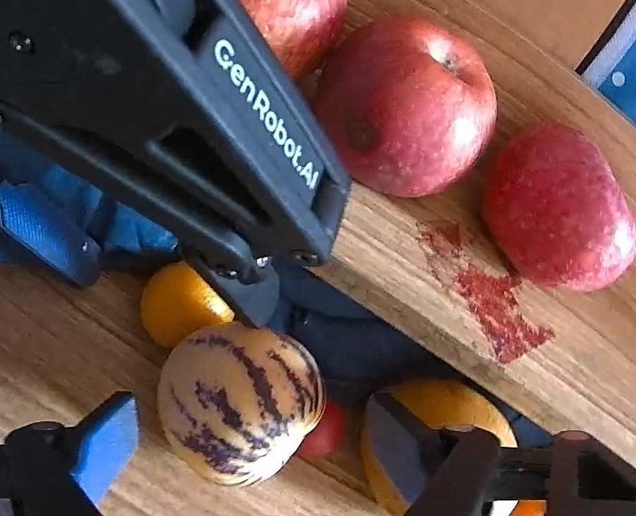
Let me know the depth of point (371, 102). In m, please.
It's 0.172 metres away.
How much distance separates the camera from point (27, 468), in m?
I'd say 0.070 metres.
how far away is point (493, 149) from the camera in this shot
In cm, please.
It's 21.6 centimetres away.
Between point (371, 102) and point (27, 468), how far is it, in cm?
Around 14.7 centimetres.
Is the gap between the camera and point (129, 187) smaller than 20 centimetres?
yes
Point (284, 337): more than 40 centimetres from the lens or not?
no
